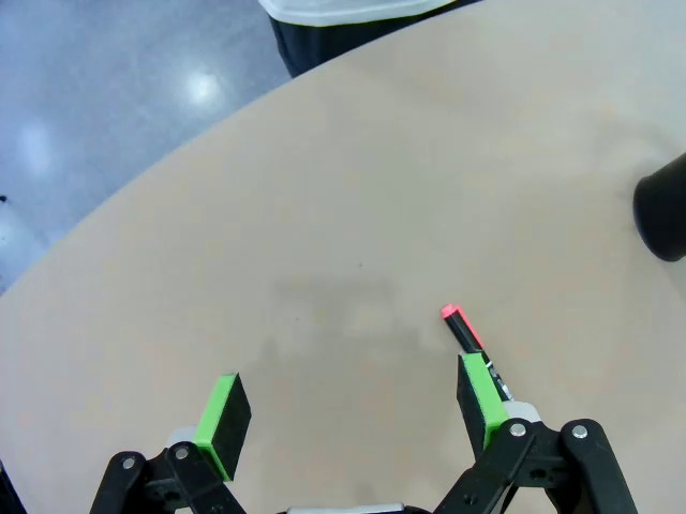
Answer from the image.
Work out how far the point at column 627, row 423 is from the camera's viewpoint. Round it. approximately 9 inches
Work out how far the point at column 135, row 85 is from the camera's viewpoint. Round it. approximately 57 inches
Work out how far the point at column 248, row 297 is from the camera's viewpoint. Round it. approximately 11 inches
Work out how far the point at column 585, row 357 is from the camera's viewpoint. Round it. approximately 10 inches
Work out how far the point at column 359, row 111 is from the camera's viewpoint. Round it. approximately 12 inches
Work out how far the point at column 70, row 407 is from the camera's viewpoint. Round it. approximately 10 inches
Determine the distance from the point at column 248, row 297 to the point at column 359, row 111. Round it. approximately 7 inches
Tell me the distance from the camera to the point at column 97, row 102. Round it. approximately 57 inches
